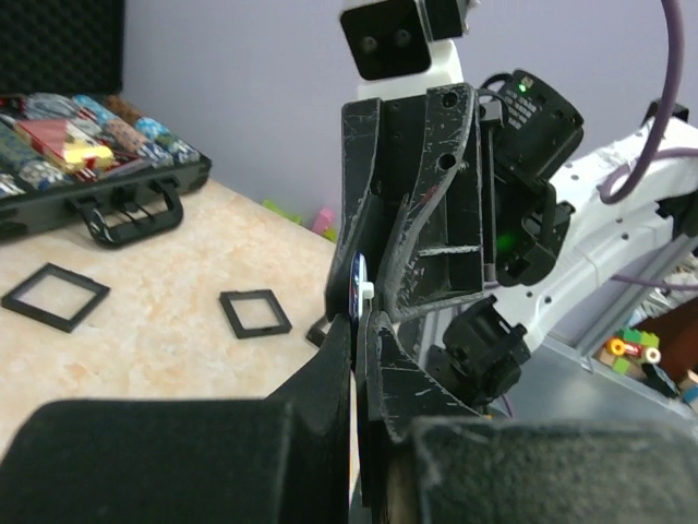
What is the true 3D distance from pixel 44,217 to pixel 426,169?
493 mm.
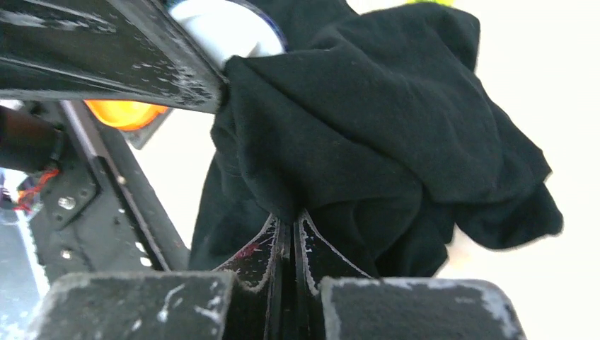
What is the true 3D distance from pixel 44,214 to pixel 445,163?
412 mm.
